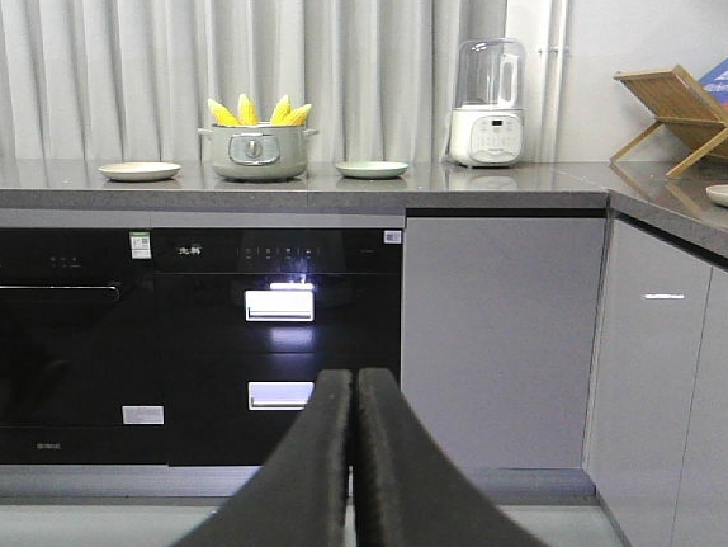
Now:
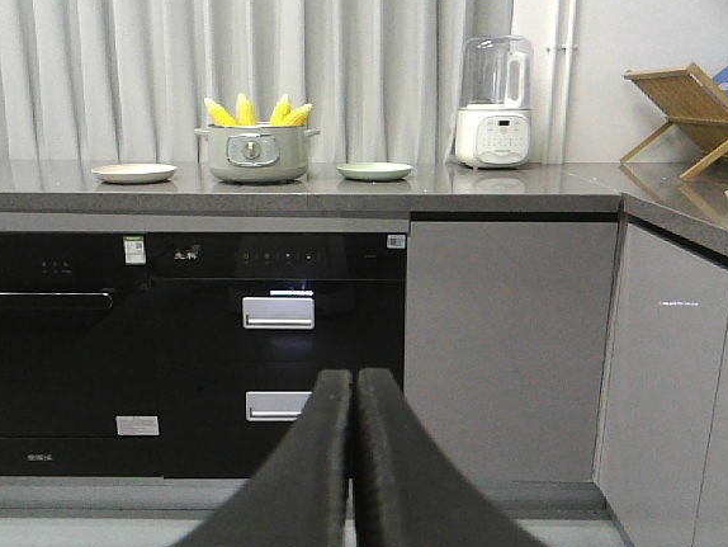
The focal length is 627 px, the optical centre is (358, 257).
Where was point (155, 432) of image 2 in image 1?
[160, 421]
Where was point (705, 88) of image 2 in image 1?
[691, 89]
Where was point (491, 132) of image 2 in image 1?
[484, 132]
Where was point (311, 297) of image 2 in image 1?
[311, 290]
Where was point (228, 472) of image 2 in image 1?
[232, 460]
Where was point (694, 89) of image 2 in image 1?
[680, 90]
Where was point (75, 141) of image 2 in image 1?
[80, 140]
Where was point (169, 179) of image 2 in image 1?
[173, 177]
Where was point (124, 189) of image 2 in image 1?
[130, 187]
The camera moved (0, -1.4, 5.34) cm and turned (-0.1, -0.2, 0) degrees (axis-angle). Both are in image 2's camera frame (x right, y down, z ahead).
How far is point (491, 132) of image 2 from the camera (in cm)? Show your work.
In image 1: (484, 132)
Lens distortion: small
With the camera's turn undone = (484, 132) rotated by (0.1, 0.2, 0) degrees = (486, 131)
Shift in x = 486 - 491 = -5 px, too small to triangulate
Depth ≈ 177.1 cm
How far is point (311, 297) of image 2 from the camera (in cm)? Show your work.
In image 1: (311, 290)
Lens distortion: small
With the camera's turn undone = (311, 290) rotated by (0.1, 0.2, 0) degrees = (313, 289)
Shift in y = 289 - 297 = -8 px, too small to triangulate
Depth ≈ 145.7 cm
